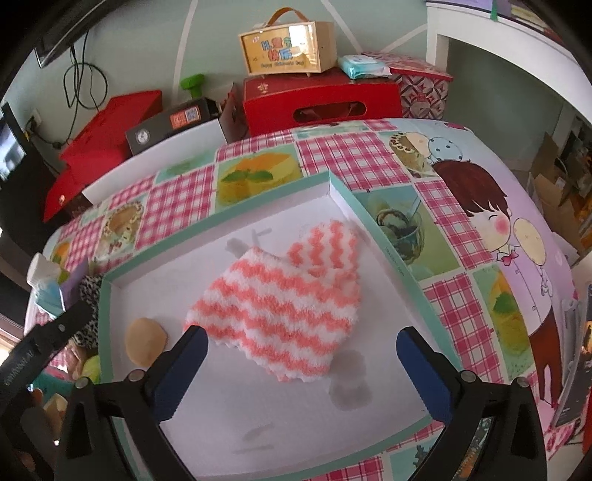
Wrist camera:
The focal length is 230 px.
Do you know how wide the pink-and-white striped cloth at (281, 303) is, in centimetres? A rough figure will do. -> About 9 centimetres.
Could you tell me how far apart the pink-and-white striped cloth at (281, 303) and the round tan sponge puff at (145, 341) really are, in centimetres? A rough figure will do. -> About 14 centimetres.
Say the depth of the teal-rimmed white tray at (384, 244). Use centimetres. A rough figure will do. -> About 17 centimetres.
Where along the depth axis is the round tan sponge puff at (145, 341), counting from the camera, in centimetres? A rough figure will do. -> About 16 centimetres.
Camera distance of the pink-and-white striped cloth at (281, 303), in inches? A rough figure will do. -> About 6 inches.
